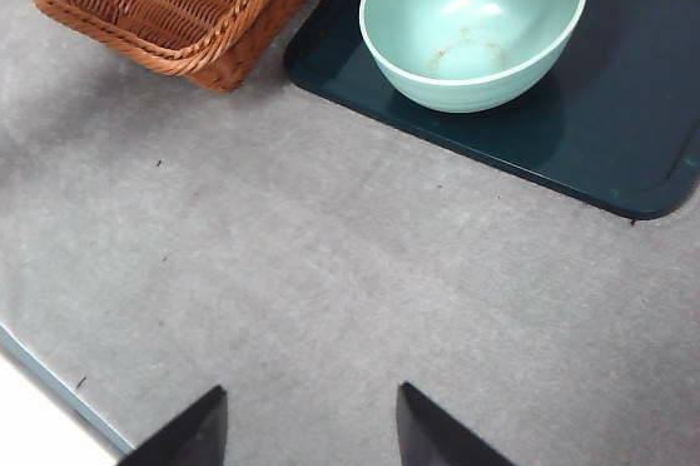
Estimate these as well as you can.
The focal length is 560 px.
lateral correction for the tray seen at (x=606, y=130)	Right by 17 cm
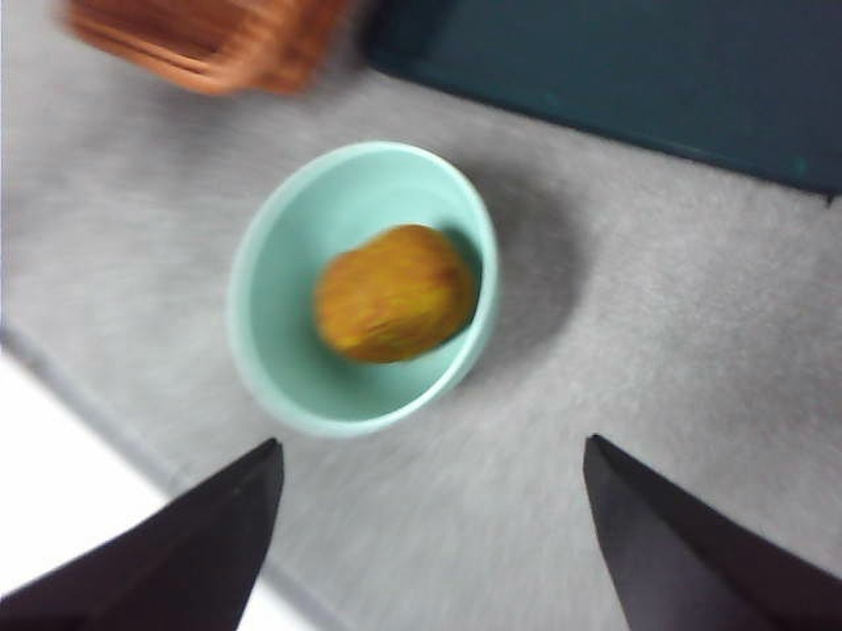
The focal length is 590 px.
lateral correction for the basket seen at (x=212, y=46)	Left by 14 cm
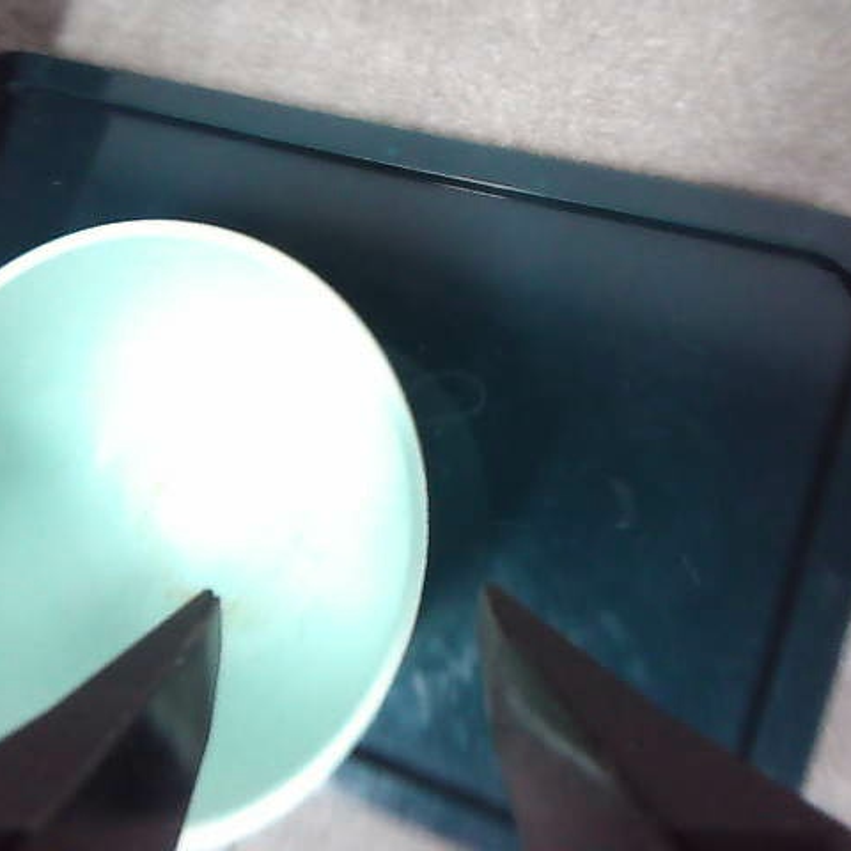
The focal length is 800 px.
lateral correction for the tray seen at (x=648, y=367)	Right by 7 cm
